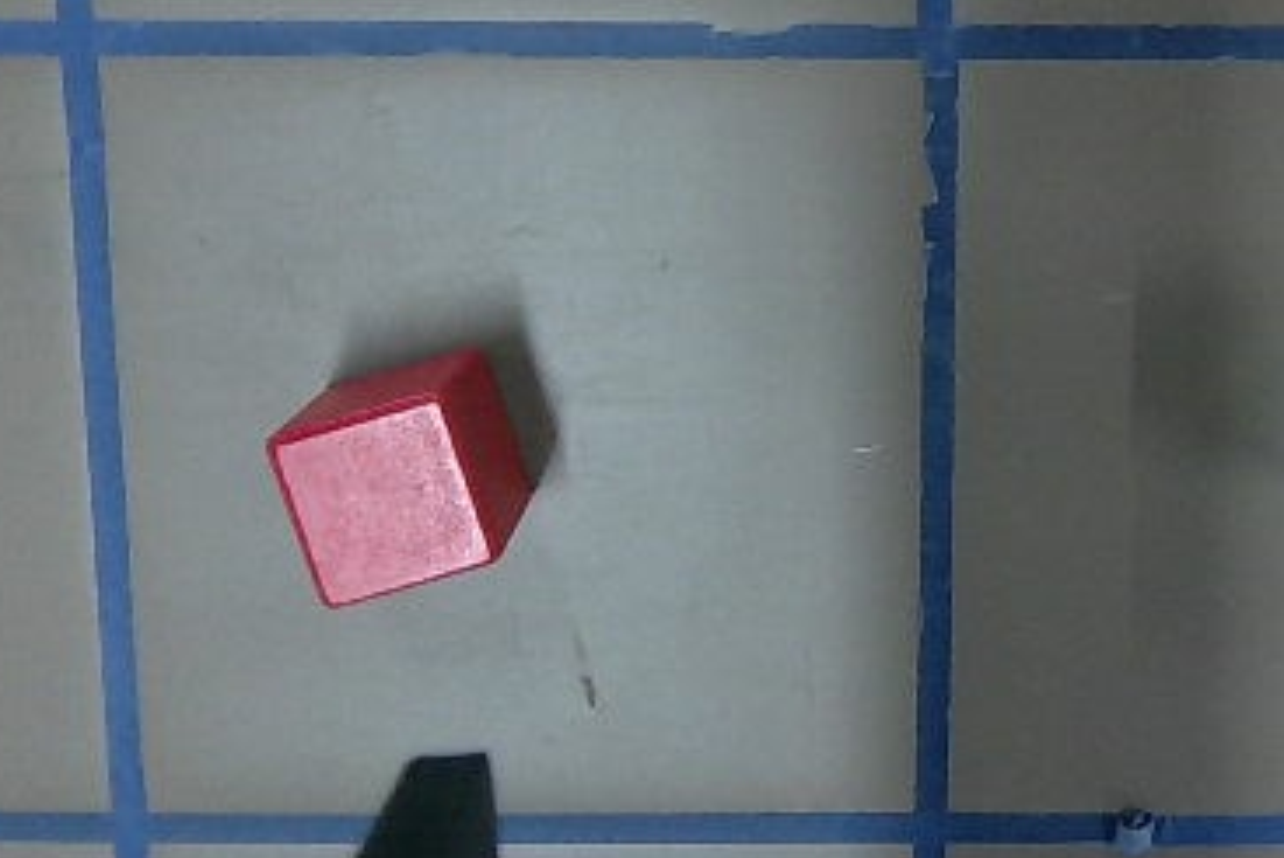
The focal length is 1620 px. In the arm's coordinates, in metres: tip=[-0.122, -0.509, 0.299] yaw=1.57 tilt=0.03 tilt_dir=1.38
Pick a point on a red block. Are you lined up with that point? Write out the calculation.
Red block: pixel (404, 474)
Spot straight below the gripper: (876, 273)
Error right in the image ≈ -0.124 m
Error up in the image ≈ -0.040 m
Image right, in the arm's axes = (cos(yaw), sin(yaw)) = (cos(1.57), sin(1.57)) = (0.001, 1.000)
Image up, in the arm's axes = (-sin(yaw), cos(yaw)) = (-1.000, 0.001)
Move = error right × image right + error up × image up = -0.124 × (0.001, 1.000) + (-0.040) × (-1.000, 0.001) = (0.040, -0.124) m
New position = tip + move = (-0.122, -0.509) + (0.040, -0.124) = (-0.082, -0.633) m
Distance to move = √(0.040² + (-0.124)²) = 0.130 m
Lined up (within 0.02 m)? 0.130 ≥ 0.02, so no
